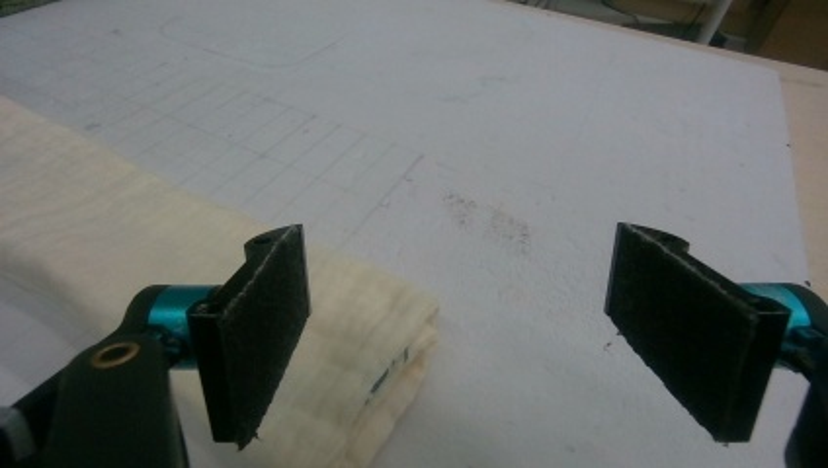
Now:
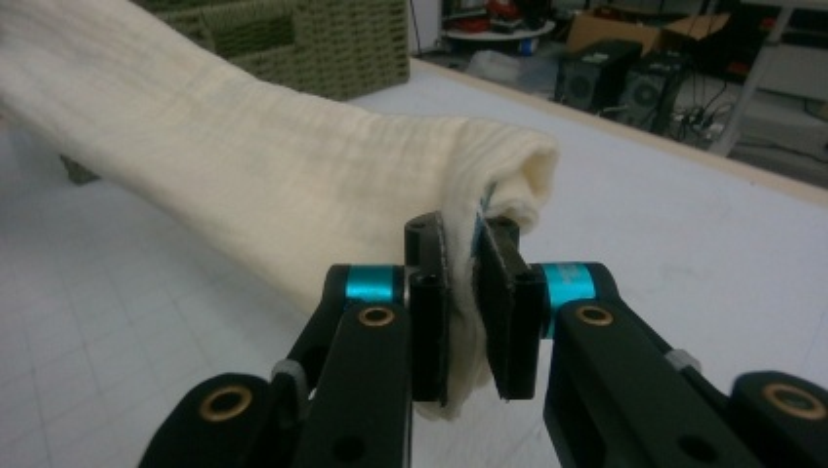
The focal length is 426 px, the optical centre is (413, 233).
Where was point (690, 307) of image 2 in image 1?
[504, 102]
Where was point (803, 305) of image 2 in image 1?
[584, 89]
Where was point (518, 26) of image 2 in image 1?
out of view
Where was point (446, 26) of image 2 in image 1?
out of view
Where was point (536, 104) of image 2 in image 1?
out of view
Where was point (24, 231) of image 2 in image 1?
out of view
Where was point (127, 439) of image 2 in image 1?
out of view
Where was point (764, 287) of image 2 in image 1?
[558, 82]
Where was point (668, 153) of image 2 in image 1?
[483, 0]
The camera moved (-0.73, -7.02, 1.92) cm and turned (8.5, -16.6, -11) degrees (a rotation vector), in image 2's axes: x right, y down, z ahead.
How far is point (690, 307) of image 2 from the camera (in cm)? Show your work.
Same point in image 1: (504, 102)
Lens distortion: small
With the camera's turn undone = (504, 102) rotated by (-8.5, 16.6, 11) degrees = (660, 191)
Disparity in y = 191 − 307 = -116 px
Pixels from centre = 191 − 233 = -42 px
Depth = (focal length × move down − pixels from centre × move ahead) ÷ disparity = (426 × (-7.02) − (-42) × 1.92) ÷ (-116) = (-2990.52 − (-80.64)) ÷ (-116) = -2909.88 ÷ (-116) = 25.1 cm
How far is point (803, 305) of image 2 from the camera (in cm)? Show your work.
Same point in image 1: (584, 89)
Lens distortion: small
With the camera's turn undone = (584, 89) rotated by (-8.5, 16.6, 11) degrees = (765, 189)
Disparity in y = 189 − 305 = -116 px
Pixels from centre = 189 − 233 = -44 px
Depth = (focal length × move down − pixels from centre × move ahead) ÷ disparity = (426 × (-7.02) − (-44) × 1.92) ÷ (-116) = (-2990.52 − (-84.48)) ÷ (-116) = -2906.04 ÷ (-116) = 25.1 cm
